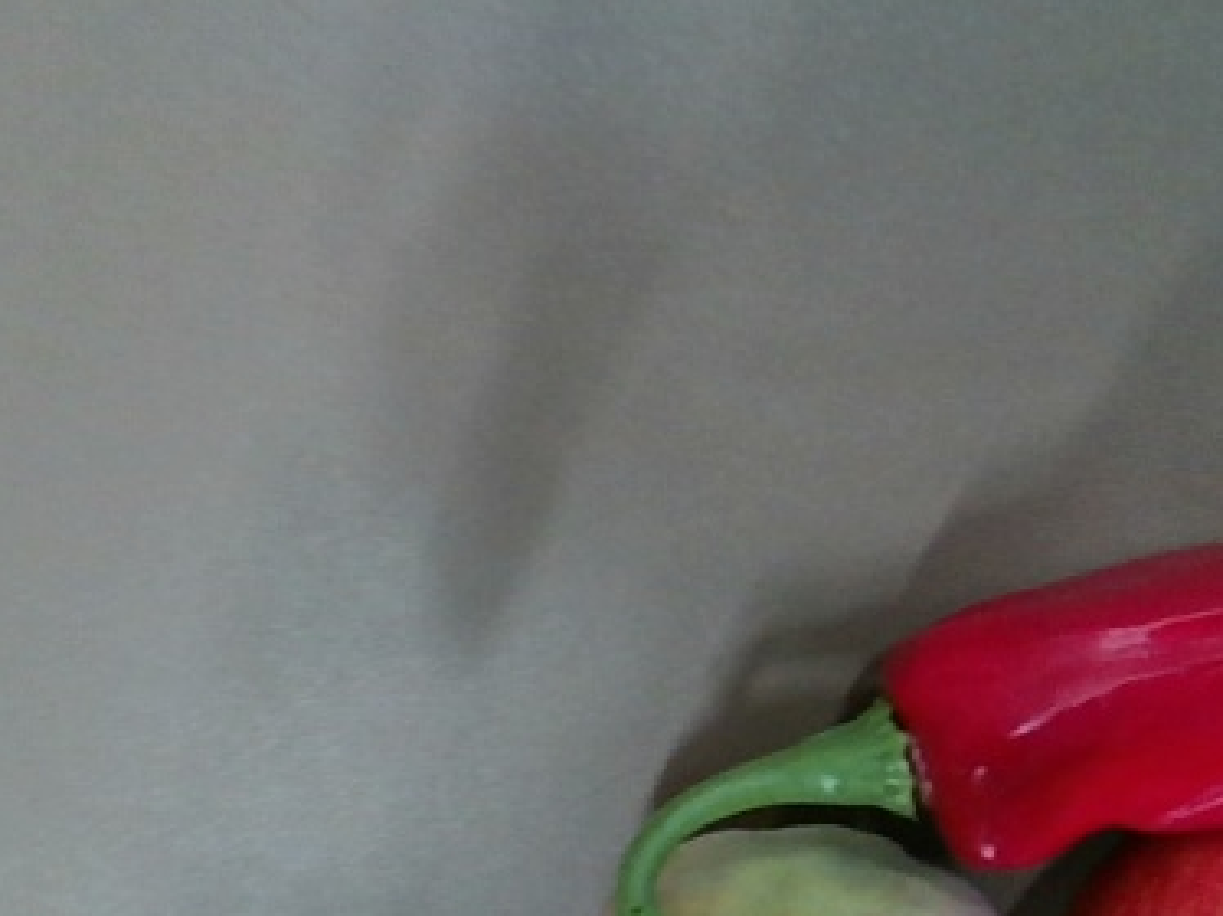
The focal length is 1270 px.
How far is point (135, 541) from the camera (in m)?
0.209
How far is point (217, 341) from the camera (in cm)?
19.5
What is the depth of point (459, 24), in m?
0.176
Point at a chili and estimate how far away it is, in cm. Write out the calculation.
Location: (1198, 688)
Edge pixels: (1086, 574), (1122, 827)
Size in pixels = √((1122 − 1086)² + (827 − 574)²) = 256 px
Physical size ≈ 3.6 cm
Depth = focal length × physical size / size in pixels = 1270 × 3.6 / 256 = 17.9 cm
